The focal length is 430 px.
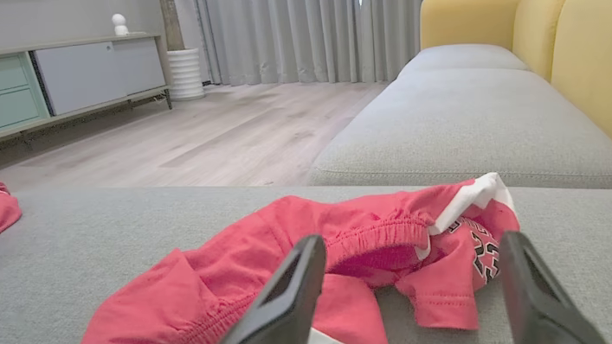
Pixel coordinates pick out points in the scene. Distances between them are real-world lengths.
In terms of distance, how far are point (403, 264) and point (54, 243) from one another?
0.350 meters

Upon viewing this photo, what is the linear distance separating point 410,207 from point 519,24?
2.446m

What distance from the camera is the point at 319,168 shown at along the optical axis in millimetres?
739

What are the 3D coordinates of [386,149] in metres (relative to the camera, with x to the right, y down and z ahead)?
(0.137, -0.040, 0.726)

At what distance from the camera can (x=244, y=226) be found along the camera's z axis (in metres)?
0.307

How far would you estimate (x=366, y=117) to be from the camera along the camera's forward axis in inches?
38.16

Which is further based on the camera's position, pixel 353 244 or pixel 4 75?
pixel 4 75

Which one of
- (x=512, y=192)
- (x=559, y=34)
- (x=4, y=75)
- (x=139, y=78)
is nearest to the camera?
(x=512, y=192)

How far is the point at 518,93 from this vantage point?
3.378ft

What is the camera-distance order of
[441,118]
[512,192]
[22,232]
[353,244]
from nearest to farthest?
1. [353,244]
2. [512,192]
3. [22,232]
4. [441,118]

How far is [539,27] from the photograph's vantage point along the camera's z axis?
163.2cm

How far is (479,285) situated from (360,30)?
12.203ft

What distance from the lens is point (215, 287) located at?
0.271 meters

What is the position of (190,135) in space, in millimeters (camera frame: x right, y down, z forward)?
(-591, -188, 2491)

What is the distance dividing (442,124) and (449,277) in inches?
23.60

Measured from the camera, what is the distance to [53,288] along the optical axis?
14.67 inches

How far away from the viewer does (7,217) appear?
532mm

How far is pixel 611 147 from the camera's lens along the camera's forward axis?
0.642m

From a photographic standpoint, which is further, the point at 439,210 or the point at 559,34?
the point at 559,34

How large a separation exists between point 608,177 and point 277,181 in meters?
1.220

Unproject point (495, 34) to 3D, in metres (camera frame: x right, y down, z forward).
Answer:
(1.168, -0.872, 2.552)

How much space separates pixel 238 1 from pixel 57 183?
2.569 m

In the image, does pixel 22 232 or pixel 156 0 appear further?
pixel 156 0
